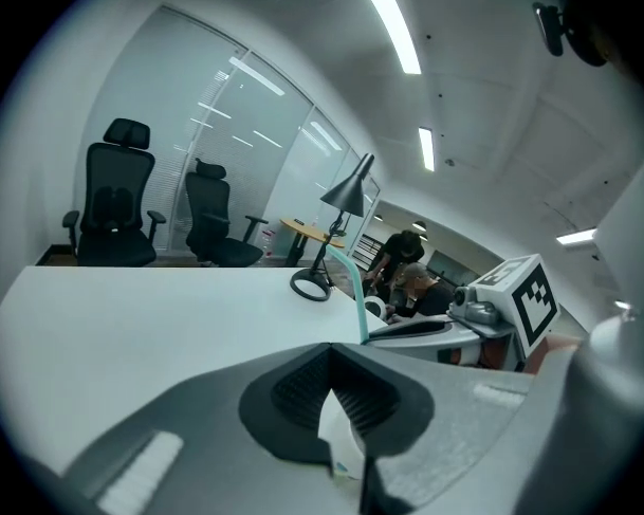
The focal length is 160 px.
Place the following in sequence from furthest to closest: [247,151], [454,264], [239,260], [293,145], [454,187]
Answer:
[454,264]
[454,187]
[293,145]
[247,151]
[239,260]

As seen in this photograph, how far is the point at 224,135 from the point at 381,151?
2982 mm

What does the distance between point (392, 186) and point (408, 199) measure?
0.519 metres

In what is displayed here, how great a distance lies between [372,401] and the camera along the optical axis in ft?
0.222

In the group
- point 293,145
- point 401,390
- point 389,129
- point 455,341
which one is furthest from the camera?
point 389,129

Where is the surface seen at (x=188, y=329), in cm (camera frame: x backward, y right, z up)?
(-19.6, -21.0, -11.0)

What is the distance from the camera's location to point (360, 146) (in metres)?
2.467

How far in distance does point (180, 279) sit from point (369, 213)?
3.920 m

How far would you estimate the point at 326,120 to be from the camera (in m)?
1.805

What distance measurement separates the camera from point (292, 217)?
2268mm

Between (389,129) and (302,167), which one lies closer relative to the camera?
(302,167)

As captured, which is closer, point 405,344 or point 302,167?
point 405,344

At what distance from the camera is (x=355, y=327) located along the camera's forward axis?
1.357 feet

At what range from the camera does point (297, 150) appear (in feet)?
5.933

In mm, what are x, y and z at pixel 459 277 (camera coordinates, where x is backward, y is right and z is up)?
(-3604, 3845, -535)

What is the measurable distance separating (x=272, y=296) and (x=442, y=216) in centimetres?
406.5

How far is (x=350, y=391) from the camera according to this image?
0.256ft

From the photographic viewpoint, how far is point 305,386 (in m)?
0.075

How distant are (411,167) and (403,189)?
2.036ft

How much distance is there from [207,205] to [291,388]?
1.493m

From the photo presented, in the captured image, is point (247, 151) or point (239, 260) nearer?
point (239, 260)

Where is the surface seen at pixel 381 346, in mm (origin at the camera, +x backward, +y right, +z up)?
(-119, 50, -75)

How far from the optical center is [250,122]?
1291 mm
